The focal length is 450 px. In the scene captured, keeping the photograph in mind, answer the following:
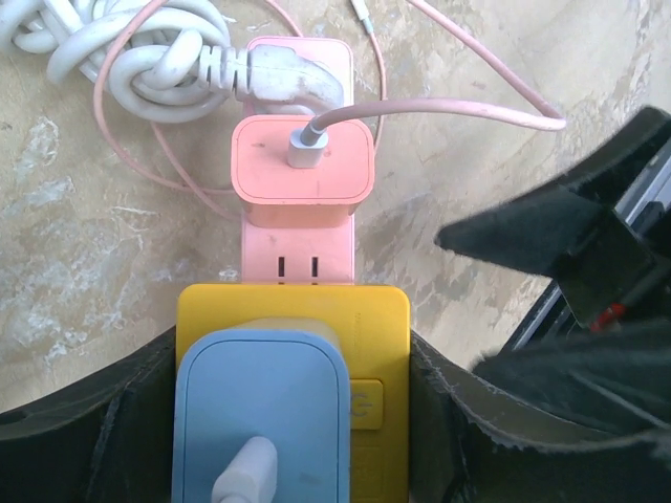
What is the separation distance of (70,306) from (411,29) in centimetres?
26.8

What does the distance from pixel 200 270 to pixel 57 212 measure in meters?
0.076

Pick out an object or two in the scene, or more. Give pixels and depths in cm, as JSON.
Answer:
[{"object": "blue charger", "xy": [258, 409], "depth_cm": 8.2}, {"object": "strip", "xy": [298, 257], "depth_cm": 16.8}, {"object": "pink charger", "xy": [302, 168], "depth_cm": 13.6}, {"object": "yellow plug", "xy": [384, 335], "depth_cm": 11.3}]

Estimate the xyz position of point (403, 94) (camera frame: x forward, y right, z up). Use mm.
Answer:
(307, 45, 106)

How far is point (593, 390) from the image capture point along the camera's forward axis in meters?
0.168

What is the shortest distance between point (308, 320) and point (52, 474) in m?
0.060

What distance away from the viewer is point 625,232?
8.87 inches

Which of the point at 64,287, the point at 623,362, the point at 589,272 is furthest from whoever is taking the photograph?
the point at 589,272

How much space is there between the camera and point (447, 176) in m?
0.336

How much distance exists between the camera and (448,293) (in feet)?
1.146

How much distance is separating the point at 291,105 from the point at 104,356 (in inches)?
6.36

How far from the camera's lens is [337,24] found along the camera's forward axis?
10.83 inches

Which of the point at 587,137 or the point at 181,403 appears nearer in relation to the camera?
the point at 181,403

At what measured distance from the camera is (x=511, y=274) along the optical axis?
385 mm

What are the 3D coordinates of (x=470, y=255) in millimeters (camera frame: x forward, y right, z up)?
(253, 75, -2)

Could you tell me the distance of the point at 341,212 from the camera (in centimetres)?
14.8

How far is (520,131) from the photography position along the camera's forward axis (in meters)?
0.372

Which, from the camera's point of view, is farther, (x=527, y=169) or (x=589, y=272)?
(x=527, y=169)
